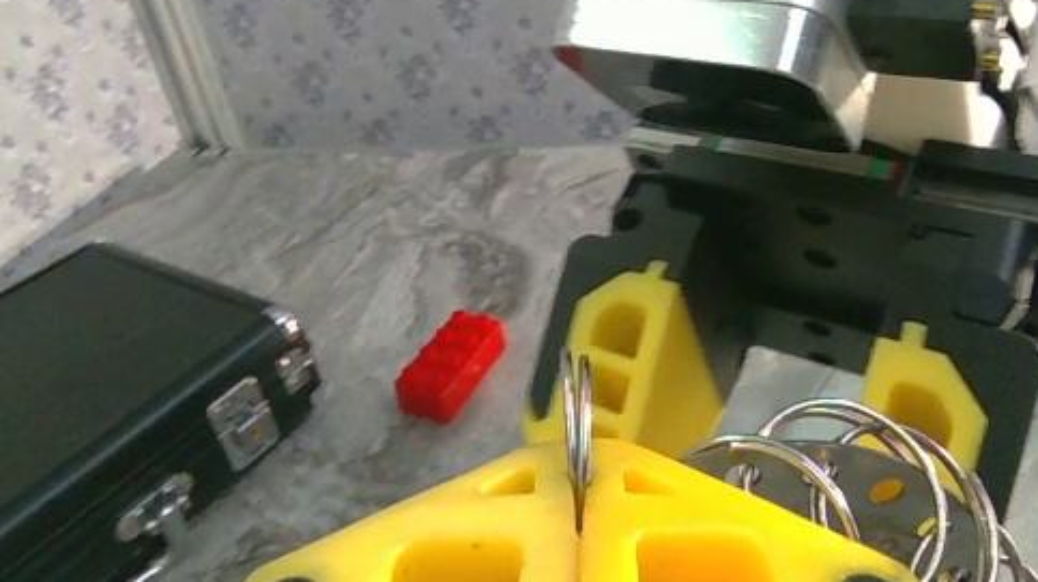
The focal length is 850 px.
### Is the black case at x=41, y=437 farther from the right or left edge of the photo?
right

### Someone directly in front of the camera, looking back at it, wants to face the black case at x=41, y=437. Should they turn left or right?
right

